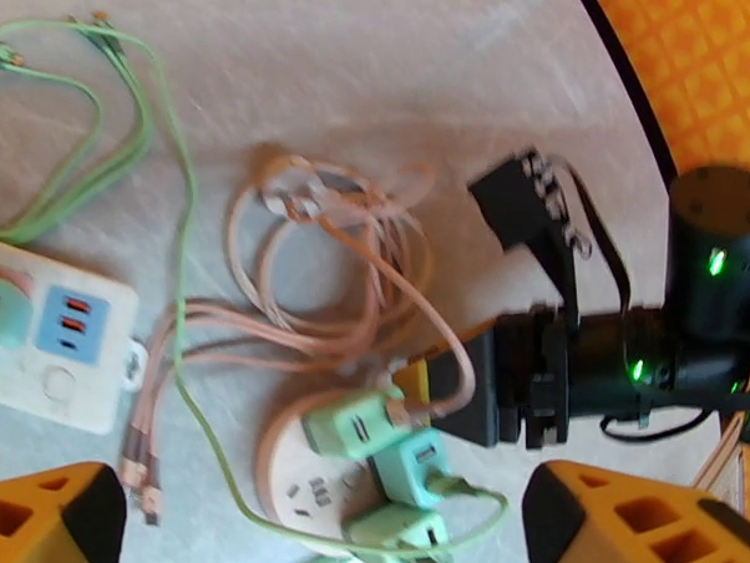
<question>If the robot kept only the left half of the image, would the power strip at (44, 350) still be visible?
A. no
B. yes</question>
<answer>B.</answer>
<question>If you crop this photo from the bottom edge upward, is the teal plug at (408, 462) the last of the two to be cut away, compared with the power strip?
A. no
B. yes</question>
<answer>A.</answer>
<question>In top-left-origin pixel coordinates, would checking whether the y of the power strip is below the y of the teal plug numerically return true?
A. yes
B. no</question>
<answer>A.</answer>
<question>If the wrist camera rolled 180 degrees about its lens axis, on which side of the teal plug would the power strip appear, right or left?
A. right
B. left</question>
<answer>A.</answer>
